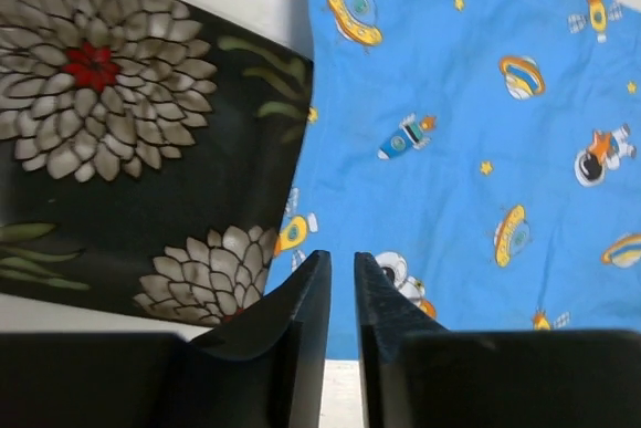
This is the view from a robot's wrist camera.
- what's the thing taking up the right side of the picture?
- it's a blue piece of fabric with a space-themed print.
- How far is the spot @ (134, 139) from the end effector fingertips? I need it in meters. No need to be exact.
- I estimate 0.19 m.
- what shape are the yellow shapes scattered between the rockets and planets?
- the little yellow ones are shaped like stars.
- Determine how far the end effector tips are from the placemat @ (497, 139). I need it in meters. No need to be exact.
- Around 0.28 m to the placemat @ (497, 139).
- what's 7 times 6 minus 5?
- 37
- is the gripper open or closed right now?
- slightly open
